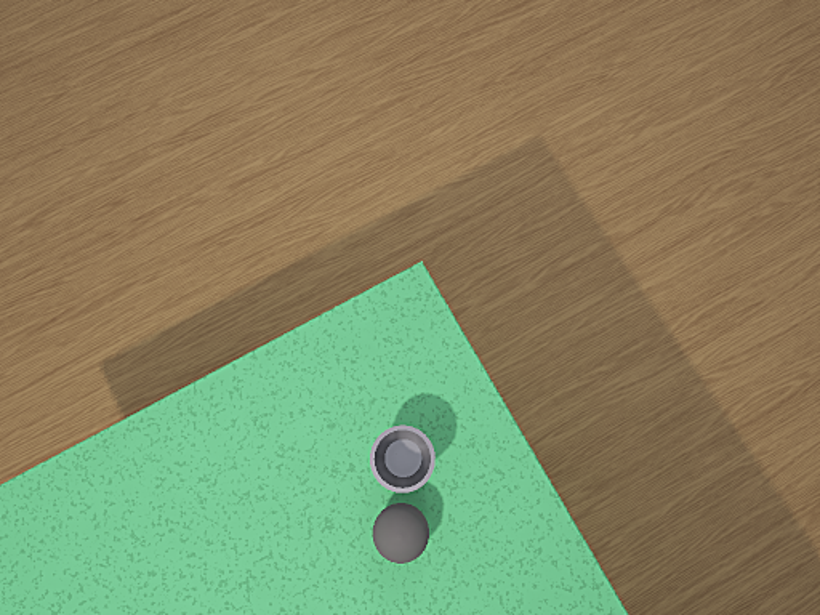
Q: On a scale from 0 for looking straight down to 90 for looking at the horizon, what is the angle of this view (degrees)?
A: 13
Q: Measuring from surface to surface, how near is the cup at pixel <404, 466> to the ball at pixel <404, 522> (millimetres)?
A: 16
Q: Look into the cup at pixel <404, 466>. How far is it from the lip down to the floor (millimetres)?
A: 59
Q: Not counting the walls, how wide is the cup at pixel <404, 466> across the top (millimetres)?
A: 61
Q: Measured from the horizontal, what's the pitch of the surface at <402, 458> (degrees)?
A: 0
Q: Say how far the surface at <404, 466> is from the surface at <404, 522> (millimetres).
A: 79
